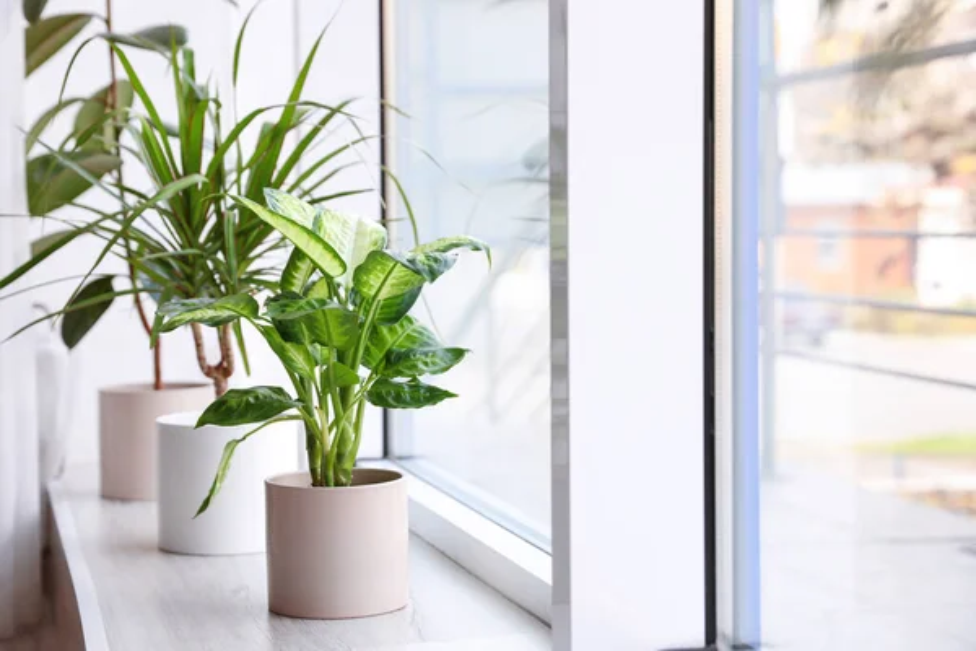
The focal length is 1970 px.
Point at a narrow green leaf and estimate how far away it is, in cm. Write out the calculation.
Position in the image: (298, 238)
Edges: (230, 196), (344, 270)
Size in pixels = sqrt((344 - 230)**2 + (270 - 196)**2) = 136 px
Actual size ~ 12.3 cm
Distance = focal length * actual size / size in pixels = 1970 * 12.3 / 136 = 178.2 cm
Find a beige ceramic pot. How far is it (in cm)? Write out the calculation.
Position in the image: (337, 546)
Edges: (275, 611), (402, 476)
Size in pixels = sqrt((402 - 275)**2 + (611 - 476)**2) = 185 px
Actual size ~ 17.7 cm
Distance = focal length * actual size / size in pixels = 1970 * 17.7 / 185 = 188.5 cm
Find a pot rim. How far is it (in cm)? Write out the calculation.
Position in the image: (361, 487)
Edges: (265, 484), (405, 480)
Size in pixels = sqrt((405 - 265)**2 + (484 - 480)**2) = 140 px
Actual size ~ 13.7 cm
Distance = focal length * actual size / size in pixels = 1970 * 13.7 / 140 = 192.8 cm
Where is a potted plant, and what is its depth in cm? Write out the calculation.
Position in the image: (332, 397)
Edges: (329, 616), (339, 215)
Size in pixels = sqrt((339 - 329)**2 + (616 - 215)**2) = 401 px
Actual size ~ 37.9 cm
Distance = focal length * actual size / size in pixels = 1970 * 37.9 / 401 = 186.2 cm
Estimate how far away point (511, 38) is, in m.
2.355
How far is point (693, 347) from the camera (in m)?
1.731
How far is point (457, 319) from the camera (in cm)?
258.5
